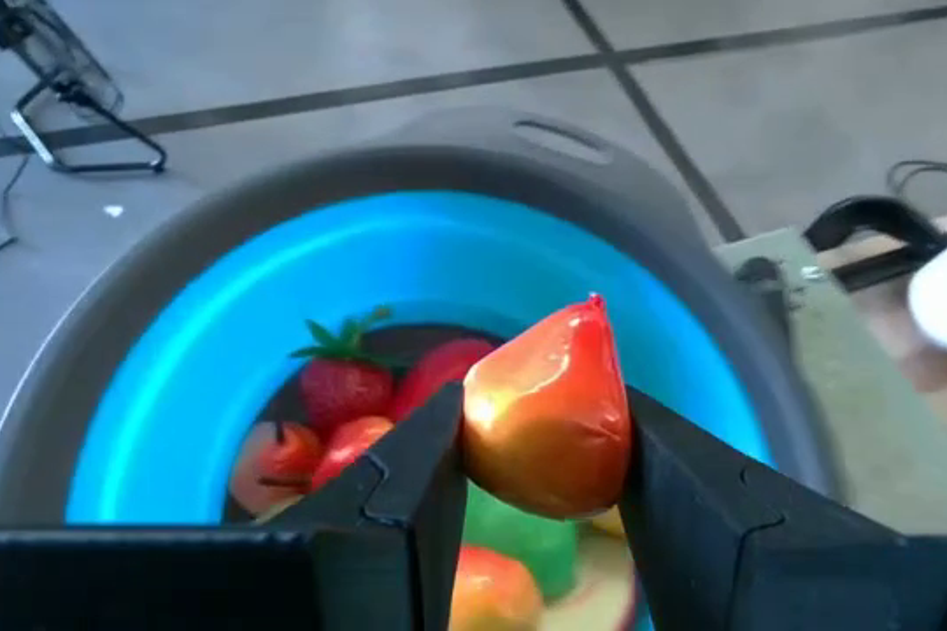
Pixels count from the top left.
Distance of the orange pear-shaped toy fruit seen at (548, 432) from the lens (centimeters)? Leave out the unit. 8
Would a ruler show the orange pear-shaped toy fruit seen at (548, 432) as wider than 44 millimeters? nope
